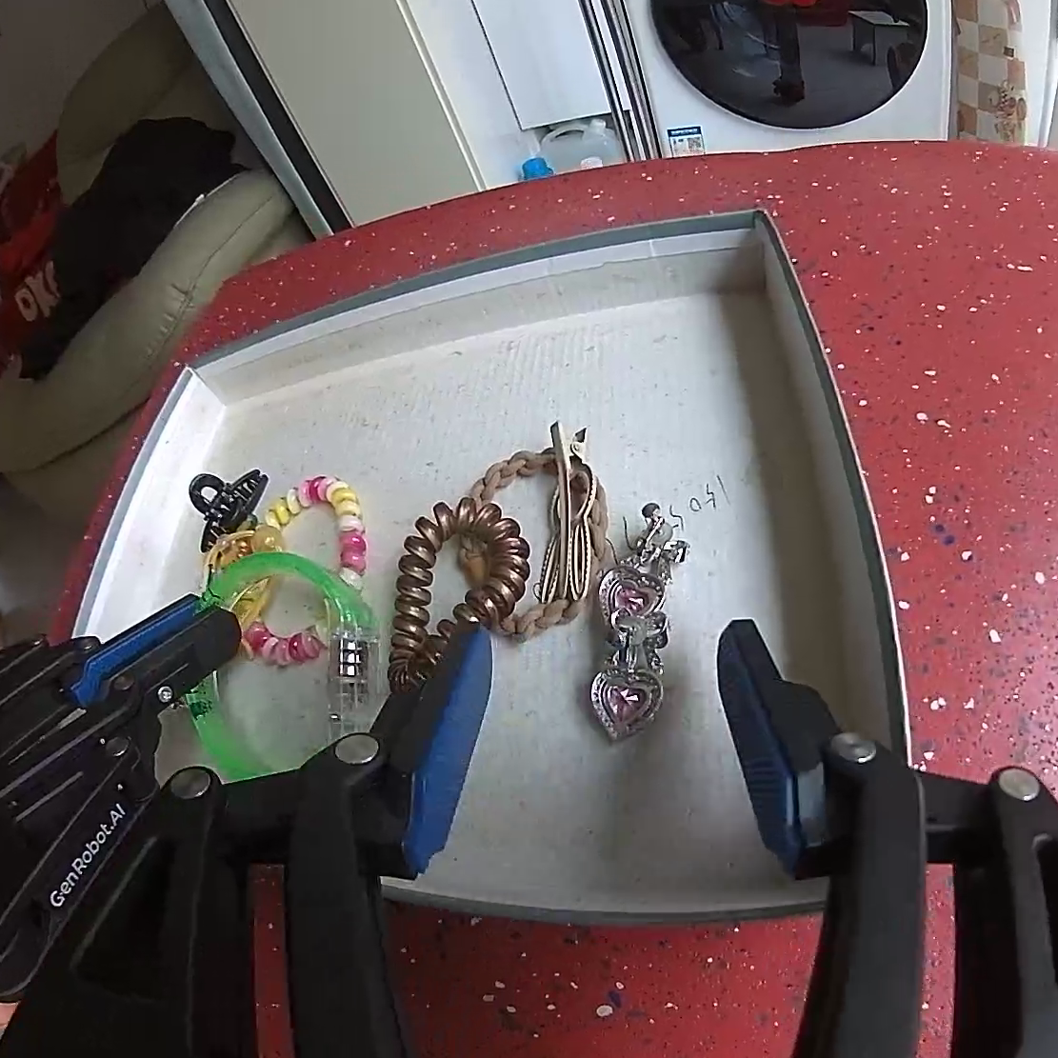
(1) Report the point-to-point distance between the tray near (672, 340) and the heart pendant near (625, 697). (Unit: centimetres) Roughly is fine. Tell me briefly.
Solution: Straight line: 13 cm.
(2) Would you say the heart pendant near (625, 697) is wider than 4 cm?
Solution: no
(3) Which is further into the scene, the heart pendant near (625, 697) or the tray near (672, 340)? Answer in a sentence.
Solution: The tray is more distant.
